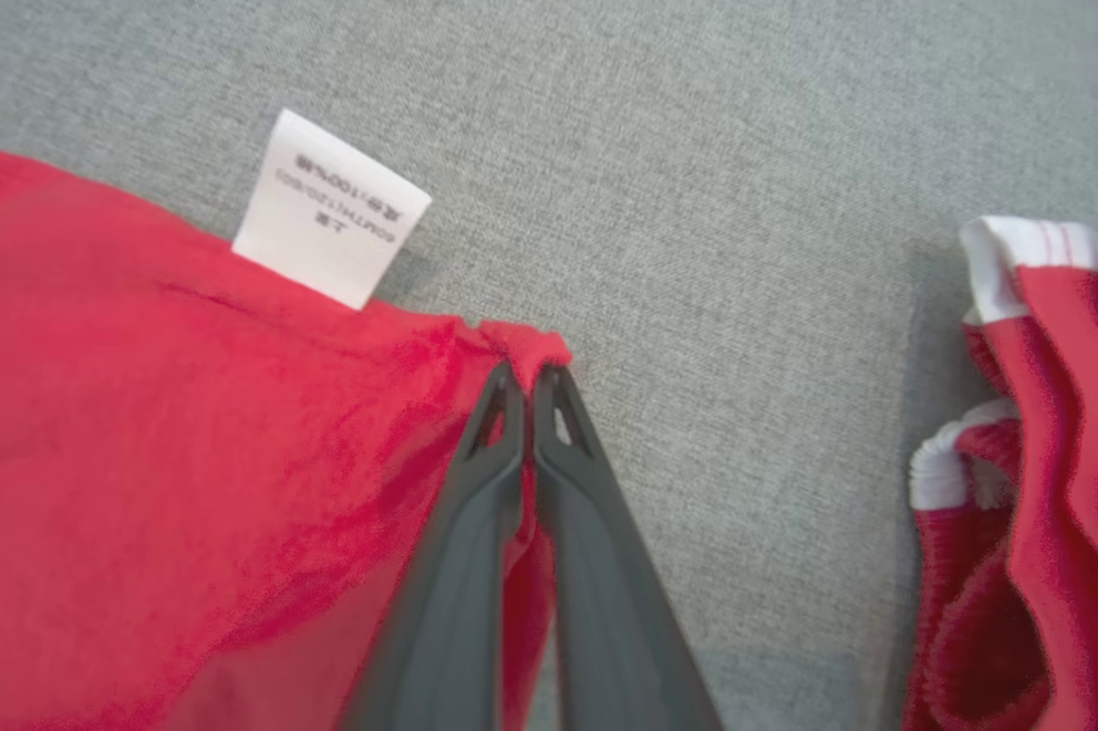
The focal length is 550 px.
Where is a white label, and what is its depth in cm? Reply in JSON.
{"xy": [331, 209], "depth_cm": 9.2}
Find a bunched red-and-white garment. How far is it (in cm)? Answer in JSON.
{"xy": [1073, 466], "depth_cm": 9.8}
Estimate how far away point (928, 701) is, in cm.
11.3
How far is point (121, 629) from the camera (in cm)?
10.0
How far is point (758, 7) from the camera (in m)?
0.152
